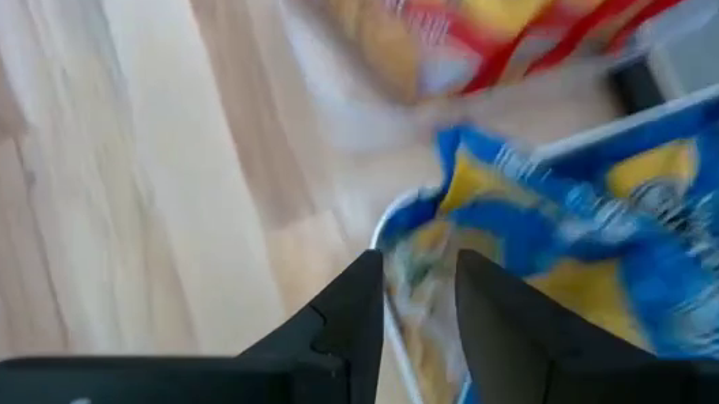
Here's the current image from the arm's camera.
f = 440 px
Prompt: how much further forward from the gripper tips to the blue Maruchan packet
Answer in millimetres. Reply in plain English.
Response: Approximately 43 millimetres.

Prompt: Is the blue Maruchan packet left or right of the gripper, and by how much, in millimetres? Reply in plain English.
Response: Best guess: 86 millimetres to the right.

